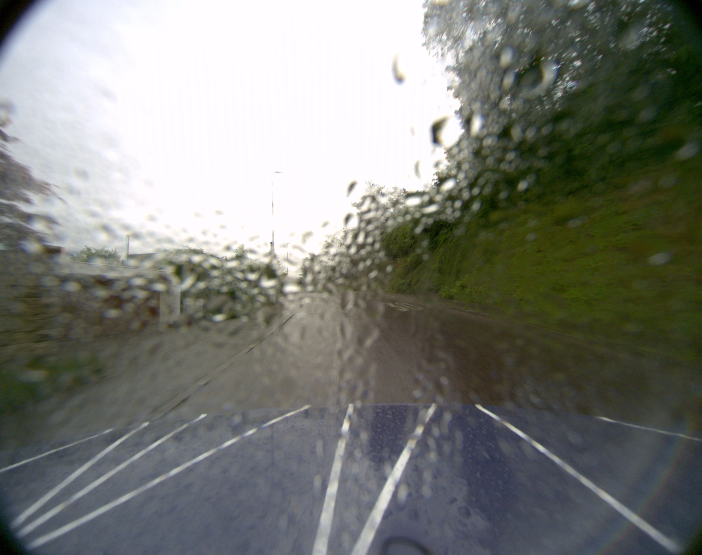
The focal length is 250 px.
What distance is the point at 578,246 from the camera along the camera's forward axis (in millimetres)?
8211

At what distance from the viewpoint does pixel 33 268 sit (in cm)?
344

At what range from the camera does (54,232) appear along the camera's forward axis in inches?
155

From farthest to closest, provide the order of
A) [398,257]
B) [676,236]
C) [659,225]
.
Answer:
[398,257], [659,225], [676,236]

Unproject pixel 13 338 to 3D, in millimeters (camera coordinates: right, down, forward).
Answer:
(-4433, 762, 3222)

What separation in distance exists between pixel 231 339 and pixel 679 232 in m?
11.5

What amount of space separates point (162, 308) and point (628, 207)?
1924cm

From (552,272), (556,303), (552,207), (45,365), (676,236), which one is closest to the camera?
(45,365)

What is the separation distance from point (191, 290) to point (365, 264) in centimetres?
2482

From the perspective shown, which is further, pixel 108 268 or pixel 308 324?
pixel 108 268

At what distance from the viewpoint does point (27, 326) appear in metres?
3.35

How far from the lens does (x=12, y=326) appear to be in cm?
323

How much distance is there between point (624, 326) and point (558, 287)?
2.62m

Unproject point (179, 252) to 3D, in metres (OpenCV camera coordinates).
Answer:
(-15.48, -2.52, 22.11)

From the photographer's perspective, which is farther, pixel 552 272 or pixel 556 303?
pixel 552 272

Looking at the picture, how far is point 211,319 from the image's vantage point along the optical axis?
12362 mm

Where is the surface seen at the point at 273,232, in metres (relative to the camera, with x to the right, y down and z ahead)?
(-4.70, -2.86, 14.62)

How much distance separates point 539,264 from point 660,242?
3.31 meters

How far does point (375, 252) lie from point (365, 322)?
26.5 m

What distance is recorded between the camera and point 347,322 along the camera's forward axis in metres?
9.49

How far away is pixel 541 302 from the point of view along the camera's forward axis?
8.28 meters

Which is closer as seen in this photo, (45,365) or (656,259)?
(45,365)

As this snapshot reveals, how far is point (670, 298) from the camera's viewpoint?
531 cm
